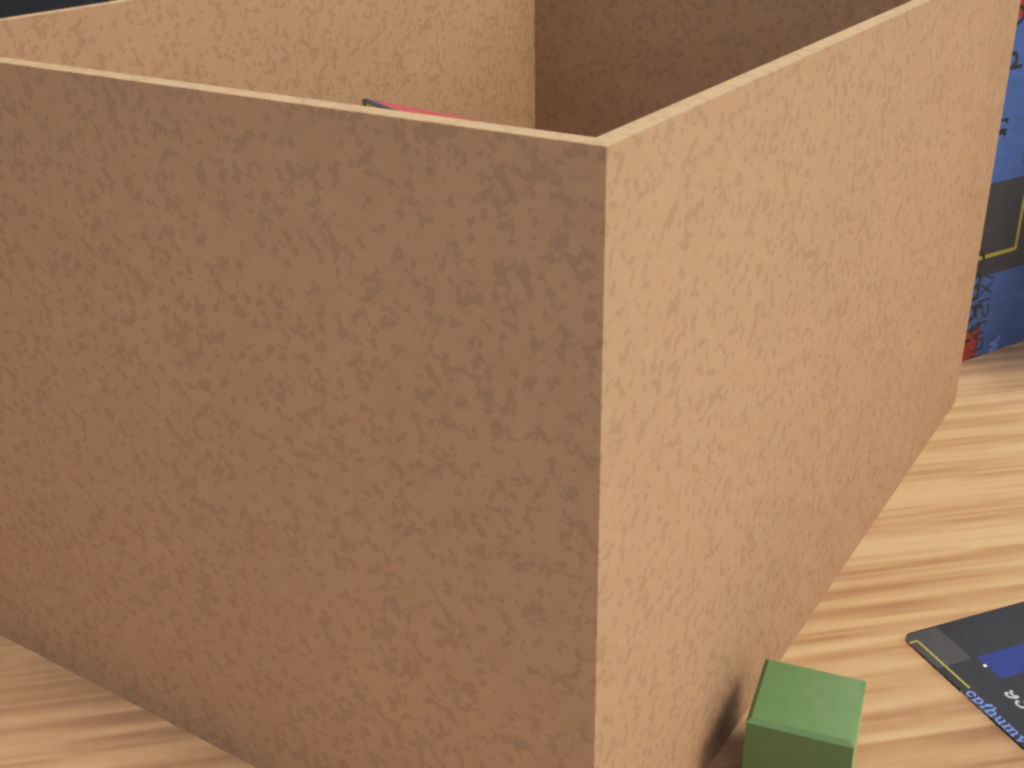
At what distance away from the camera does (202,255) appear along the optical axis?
237 millimetres

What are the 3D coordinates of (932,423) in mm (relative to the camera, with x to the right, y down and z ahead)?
(159, 15, 447)

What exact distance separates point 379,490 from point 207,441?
48mm

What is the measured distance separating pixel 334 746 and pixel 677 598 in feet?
0.295

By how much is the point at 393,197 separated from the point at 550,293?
3.4 centimetres

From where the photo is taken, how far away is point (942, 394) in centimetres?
45.1

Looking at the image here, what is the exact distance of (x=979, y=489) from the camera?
41.6 centimetres

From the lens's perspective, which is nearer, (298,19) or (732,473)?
(732,473)

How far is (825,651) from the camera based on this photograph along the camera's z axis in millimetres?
336

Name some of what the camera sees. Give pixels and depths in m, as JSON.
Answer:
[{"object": "cube", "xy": [803, 719], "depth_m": 0.275}]

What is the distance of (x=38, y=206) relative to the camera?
260 millimetres

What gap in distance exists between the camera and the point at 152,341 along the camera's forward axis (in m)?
0.256

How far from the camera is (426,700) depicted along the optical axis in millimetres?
251

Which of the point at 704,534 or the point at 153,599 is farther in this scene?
the point at 153,599

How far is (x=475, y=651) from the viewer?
23.6 cm

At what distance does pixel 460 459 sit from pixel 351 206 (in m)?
0.050

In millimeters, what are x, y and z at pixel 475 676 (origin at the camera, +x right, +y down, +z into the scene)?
(-7, 59, 239)

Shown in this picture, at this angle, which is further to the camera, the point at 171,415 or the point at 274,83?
the point at 274,83
